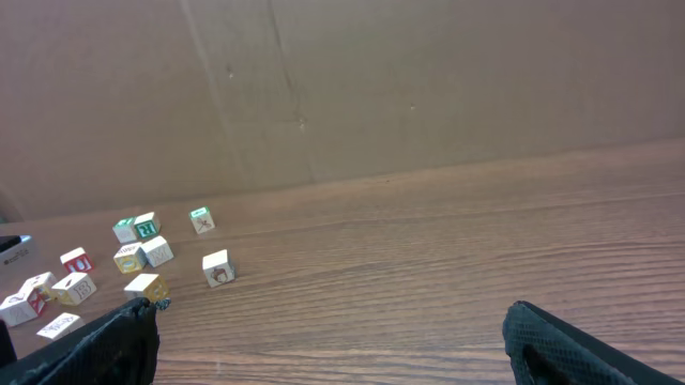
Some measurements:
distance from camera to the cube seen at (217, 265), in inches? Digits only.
16
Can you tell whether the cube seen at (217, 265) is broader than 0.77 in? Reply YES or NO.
YES
